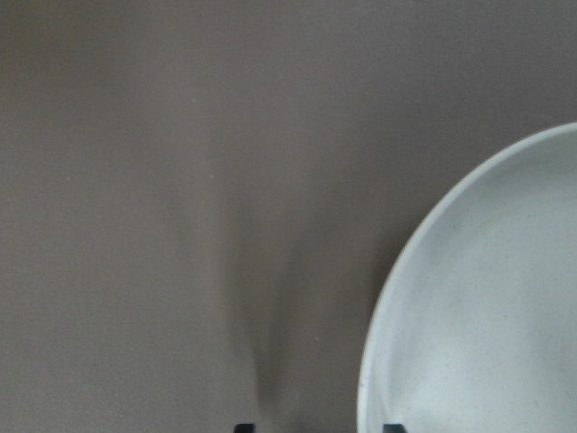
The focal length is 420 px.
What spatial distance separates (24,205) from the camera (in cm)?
14.9

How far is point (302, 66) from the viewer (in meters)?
0.162

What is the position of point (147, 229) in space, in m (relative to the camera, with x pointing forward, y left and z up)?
(0.156, 0.052, -0.005)

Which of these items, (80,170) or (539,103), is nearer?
(80,170)

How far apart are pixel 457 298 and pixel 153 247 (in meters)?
0.123

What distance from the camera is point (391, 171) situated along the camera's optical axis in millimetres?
170

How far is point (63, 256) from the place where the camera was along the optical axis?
15.2 cm

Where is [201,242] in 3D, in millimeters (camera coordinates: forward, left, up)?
(159, 33, -10)

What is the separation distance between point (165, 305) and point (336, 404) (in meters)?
0.079

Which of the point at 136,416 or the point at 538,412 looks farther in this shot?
the point at 538,412

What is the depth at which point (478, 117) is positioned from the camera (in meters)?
0.174

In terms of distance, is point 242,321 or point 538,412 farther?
point 538,412

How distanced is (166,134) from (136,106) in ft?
0.046

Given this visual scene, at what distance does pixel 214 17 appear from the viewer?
15.6 centimetres

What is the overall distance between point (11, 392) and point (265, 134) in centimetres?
13.2

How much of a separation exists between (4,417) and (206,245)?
95 mm

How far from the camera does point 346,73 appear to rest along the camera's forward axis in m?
0.165

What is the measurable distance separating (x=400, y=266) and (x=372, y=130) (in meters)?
0.055

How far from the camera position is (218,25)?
0.157 meters

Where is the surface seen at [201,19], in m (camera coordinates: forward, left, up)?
(0.156, 0.032, 0.072)

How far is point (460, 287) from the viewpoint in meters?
0.175
